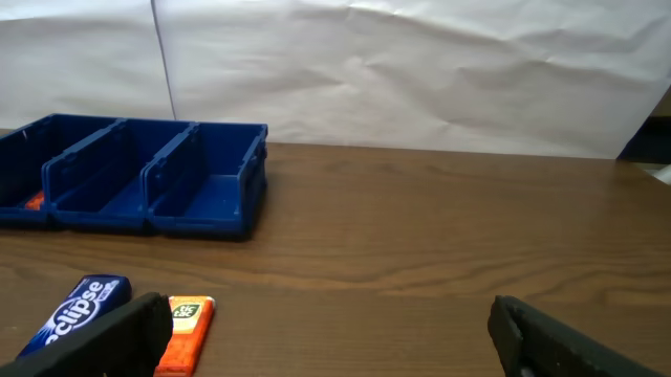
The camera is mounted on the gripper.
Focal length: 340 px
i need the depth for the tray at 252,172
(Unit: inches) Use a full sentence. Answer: Along the camera's viewing axis, the tray at 252,172 is 15.3 inches out.
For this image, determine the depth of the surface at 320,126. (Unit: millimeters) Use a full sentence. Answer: The distance between the lens and the surface at 320,126 is 597 millimeters.
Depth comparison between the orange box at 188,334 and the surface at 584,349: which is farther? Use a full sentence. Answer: In terms of distance to the camera, between the orange box at 188,334 and the surface at 584,349 the larger belongs to the orange box at 188,334.
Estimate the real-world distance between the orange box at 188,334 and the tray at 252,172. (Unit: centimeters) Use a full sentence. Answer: The distance of the orange box at 188,334 from the tray at 252,172 is about 18.5 centimeters.
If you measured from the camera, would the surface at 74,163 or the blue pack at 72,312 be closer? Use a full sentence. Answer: Of the surface at 74,163 and the blue pack at 72,312, the camera is closer to the blue pack at 72,312.
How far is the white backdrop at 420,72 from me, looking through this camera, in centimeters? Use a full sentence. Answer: The estimated depth of the white backdrop at 420,72 from the camera is 54.9 centimeters.
